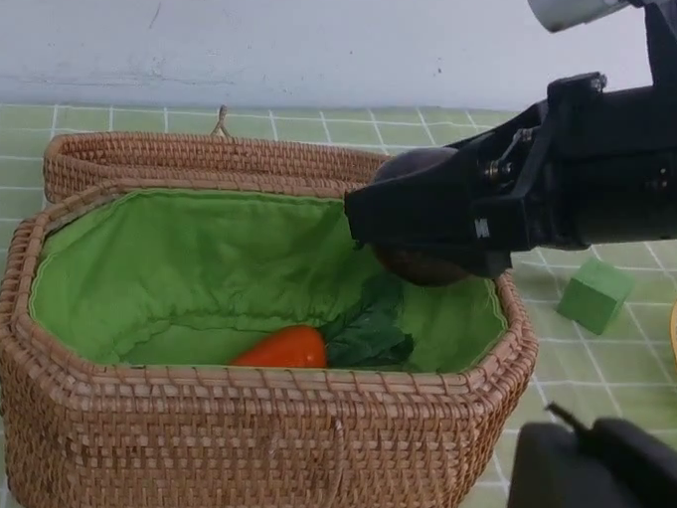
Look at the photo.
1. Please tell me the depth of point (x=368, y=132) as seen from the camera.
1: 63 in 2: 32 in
2
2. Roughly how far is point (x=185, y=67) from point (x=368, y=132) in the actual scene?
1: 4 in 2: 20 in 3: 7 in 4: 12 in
3
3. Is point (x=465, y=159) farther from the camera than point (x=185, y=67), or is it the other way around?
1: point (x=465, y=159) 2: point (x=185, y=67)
2
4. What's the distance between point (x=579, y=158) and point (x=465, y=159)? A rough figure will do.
2 in
